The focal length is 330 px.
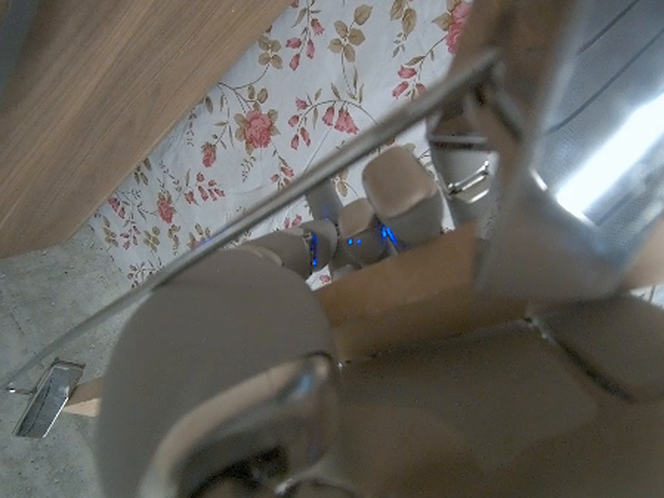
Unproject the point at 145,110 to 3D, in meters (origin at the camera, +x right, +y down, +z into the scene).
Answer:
(-0.282, -0.193, 0.525)

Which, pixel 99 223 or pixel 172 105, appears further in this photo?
pixel 99 223

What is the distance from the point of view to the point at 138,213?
755 mm

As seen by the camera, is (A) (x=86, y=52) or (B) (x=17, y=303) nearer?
(A) (x=86, y=52)

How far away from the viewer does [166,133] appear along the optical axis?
0.617 metres

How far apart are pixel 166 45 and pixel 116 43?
0.056 meters

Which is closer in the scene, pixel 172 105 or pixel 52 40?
pixel 52 40

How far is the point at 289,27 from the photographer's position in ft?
1.570

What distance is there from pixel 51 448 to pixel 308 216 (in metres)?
0.683

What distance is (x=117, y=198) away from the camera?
0.773 metres

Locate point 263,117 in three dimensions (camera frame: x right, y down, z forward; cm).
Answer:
(-10.7, -19.1, 53.7)

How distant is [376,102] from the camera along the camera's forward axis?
0.448 meters

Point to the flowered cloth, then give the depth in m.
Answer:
(364, 42), 0.435 m

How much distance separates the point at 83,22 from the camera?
351 millimetres

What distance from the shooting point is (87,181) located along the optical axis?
63.9cm

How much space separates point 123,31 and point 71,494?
785mm

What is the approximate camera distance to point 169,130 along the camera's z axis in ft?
2.006

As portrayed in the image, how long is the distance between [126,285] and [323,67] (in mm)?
714
